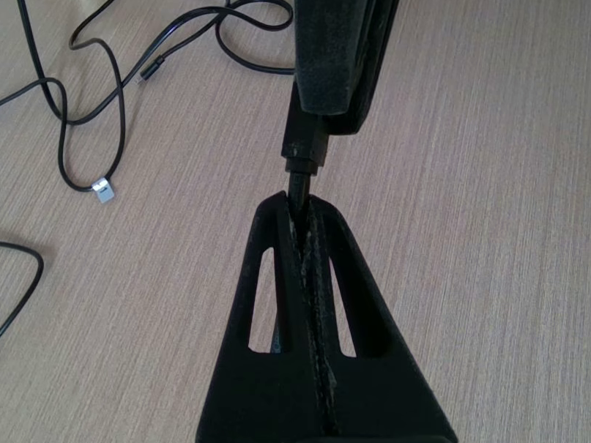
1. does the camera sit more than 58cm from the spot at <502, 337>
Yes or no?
No
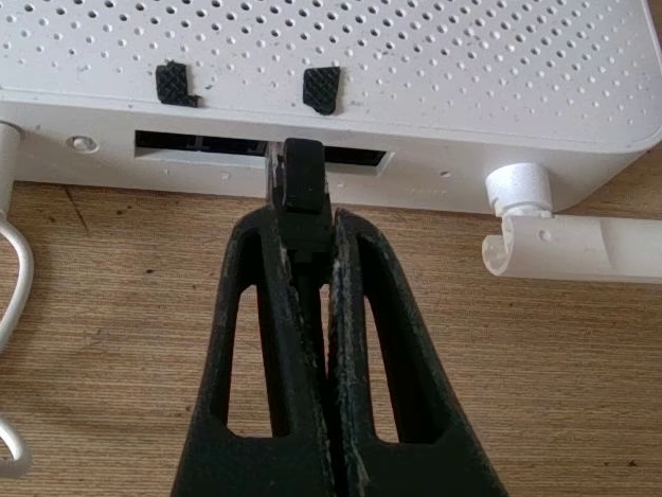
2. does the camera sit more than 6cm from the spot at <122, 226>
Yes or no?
Yes
